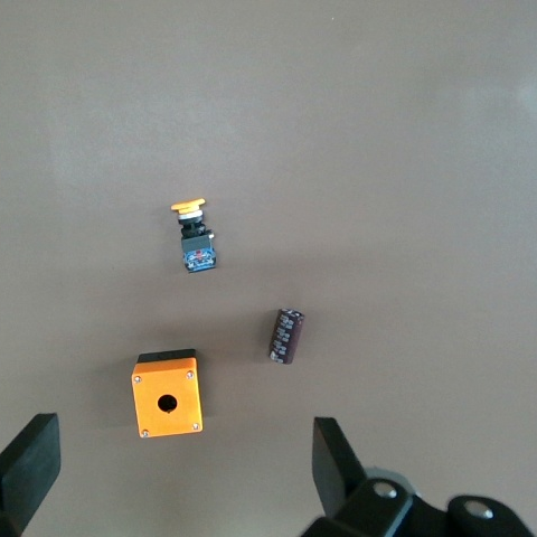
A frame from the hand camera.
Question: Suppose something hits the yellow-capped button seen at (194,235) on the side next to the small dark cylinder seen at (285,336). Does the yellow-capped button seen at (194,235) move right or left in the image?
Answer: left

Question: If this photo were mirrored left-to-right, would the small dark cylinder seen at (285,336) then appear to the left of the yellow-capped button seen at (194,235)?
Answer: yes

